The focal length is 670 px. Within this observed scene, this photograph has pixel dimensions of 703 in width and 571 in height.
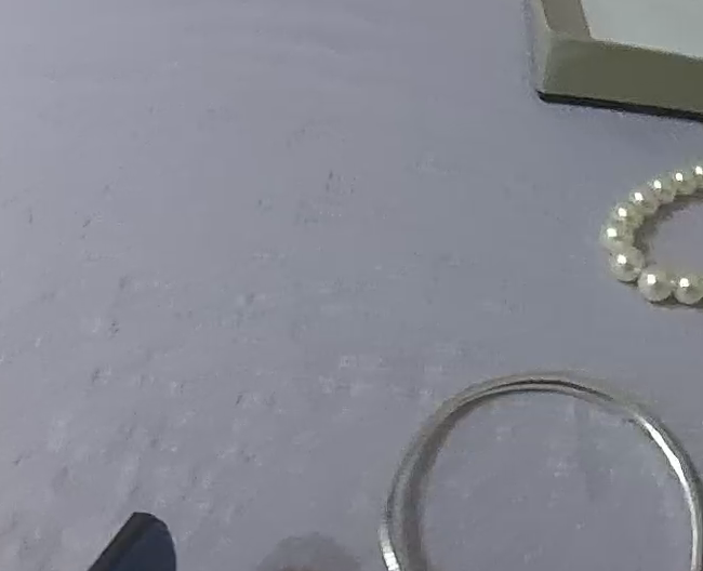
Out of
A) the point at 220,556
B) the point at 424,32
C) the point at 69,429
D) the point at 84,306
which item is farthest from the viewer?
the point at 424,32

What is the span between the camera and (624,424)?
14.1 cm

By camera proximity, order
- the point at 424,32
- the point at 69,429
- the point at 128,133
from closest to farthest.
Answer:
1. the point at 69,429
2. the point at 128,133
3. the point at 424,32

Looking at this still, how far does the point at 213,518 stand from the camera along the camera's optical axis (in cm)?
13.5

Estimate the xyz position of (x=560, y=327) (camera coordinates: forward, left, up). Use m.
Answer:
(0.159, -0.052, -0.010)

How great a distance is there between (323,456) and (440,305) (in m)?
0.049

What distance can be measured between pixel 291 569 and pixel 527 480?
0.176ft

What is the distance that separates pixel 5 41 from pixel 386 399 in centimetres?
27.5

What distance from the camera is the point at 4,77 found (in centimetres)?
26.3

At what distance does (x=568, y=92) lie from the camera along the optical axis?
214 millimetres

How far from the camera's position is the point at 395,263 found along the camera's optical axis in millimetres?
176

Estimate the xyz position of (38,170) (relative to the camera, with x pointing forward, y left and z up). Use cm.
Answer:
(21.6, 11.2, 4.2)

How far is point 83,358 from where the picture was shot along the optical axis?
0.164 meters

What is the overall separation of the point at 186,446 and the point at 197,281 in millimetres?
48

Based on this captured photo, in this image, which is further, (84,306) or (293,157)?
(293,157)

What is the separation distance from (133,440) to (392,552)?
2.60 inches

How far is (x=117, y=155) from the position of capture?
216mm

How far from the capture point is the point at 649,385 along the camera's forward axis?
0.147 metres

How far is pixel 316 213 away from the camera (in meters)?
0.190

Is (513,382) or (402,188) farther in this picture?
(402,188)

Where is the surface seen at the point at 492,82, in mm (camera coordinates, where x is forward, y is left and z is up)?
(228, -49, 74)

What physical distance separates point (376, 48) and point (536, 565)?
0.643 ft
